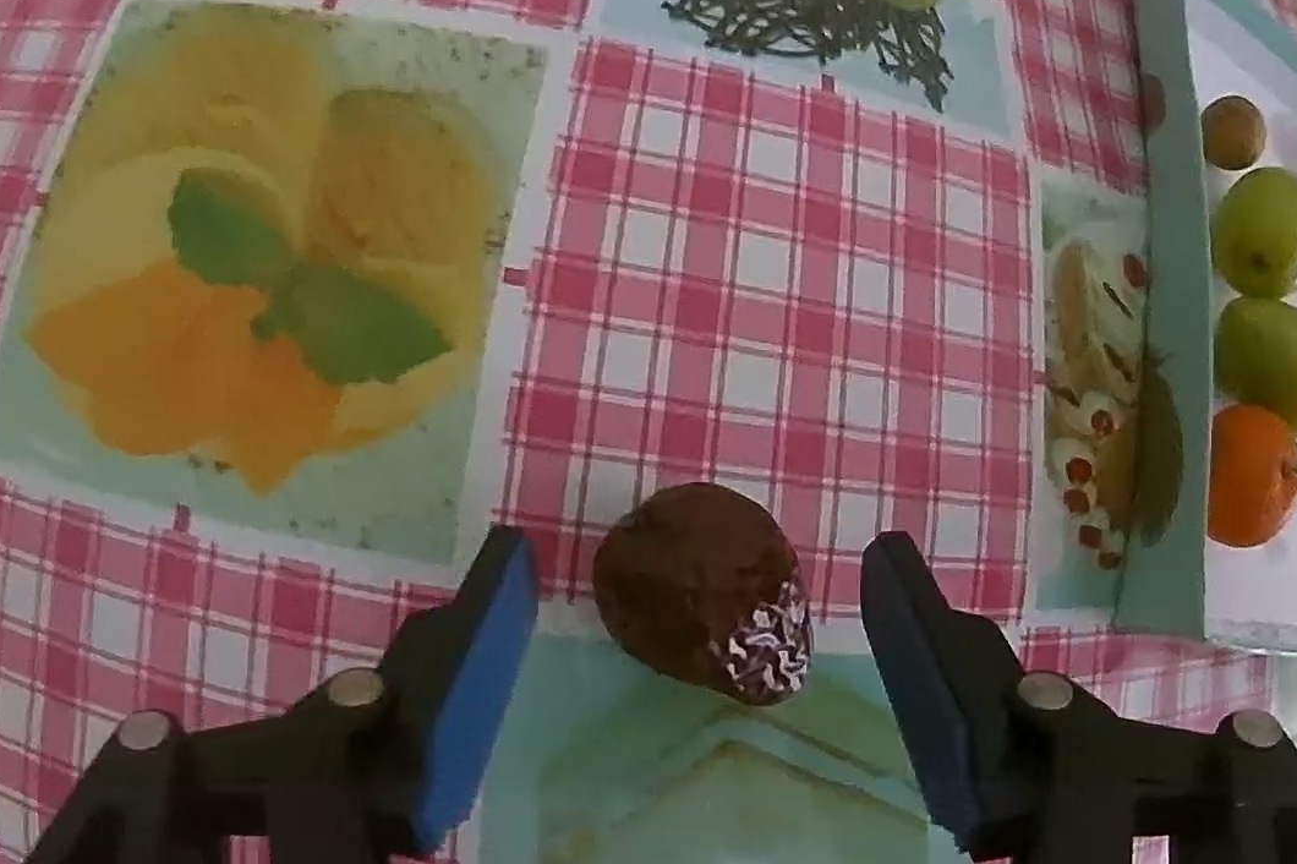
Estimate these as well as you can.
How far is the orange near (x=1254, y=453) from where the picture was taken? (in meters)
It's roughly 0.157 m from the lens.
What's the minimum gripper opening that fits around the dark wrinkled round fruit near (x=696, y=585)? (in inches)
That'd be about 1.5 in.
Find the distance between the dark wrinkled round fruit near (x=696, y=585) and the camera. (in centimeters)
I'd say 12.0 cm.
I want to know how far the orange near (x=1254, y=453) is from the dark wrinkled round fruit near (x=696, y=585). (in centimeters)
They're about 15.3 cm apart.
